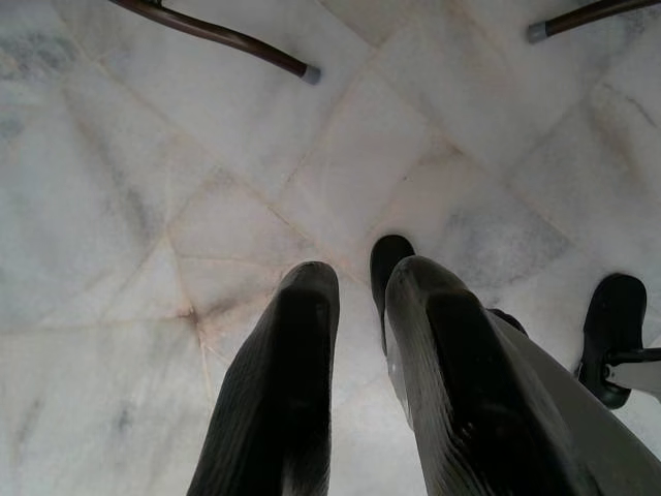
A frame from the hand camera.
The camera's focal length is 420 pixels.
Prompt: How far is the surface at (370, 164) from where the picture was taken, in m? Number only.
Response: 0.653

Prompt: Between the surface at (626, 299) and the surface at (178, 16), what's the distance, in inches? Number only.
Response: 28.9

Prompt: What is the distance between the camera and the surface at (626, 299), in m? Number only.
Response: 0.615

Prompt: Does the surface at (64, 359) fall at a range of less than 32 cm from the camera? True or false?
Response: false

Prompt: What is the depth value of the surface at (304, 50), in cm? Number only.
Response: 65.5

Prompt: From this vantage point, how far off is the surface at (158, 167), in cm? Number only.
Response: 68.6

